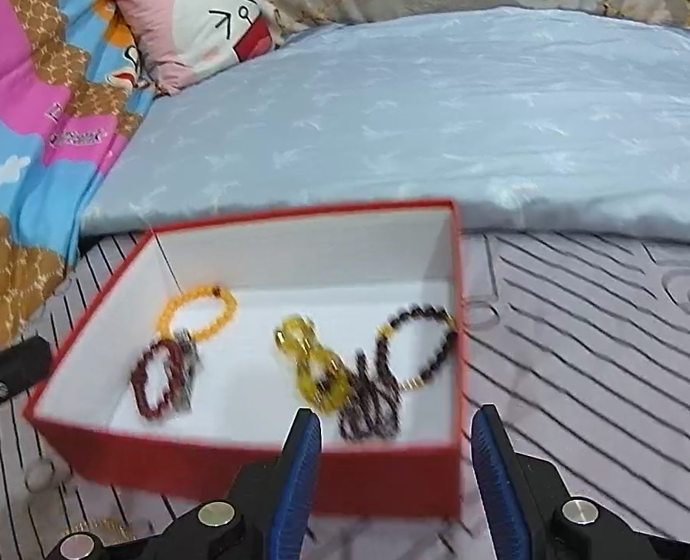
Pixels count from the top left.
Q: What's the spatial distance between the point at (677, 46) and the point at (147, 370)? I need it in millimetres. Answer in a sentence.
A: In the real scene, the point at (677, 46) and the point at (147, 370) are separated by 1059 millimetres, point to point.
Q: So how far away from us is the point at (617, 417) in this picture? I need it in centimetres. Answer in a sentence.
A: The point at (617, 417) has a depth from the camera of 21.5 centimetres.
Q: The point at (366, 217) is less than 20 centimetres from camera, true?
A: nope
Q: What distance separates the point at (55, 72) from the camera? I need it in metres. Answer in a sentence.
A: The point at (55, 72) lies at roughly 0.618 metres from the camera.
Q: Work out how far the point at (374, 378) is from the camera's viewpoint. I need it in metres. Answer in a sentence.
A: Measured from the camera, the point at (374, 378) is 0.265 metres away.
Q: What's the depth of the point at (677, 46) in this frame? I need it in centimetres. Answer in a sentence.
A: The range from the camera to the point at (677, 46) is 72.1 centimetres.
